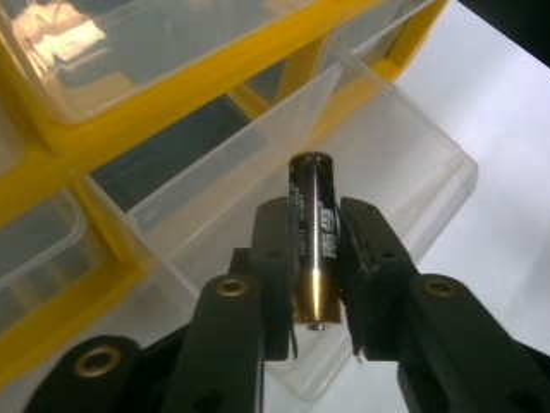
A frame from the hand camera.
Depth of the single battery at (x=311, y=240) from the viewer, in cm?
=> Roughly 8.9 cm
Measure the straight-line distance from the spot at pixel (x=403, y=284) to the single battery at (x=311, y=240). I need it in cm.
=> Roughly 2.5 cm
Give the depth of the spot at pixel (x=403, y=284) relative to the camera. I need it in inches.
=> Roughly 2.8 in
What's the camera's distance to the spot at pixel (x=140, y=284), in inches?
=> Roughly 8.0 in
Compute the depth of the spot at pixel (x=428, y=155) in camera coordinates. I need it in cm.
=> Roughly 28.5 cm
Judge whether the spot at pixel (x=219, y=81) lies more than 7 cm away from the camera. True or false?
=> True
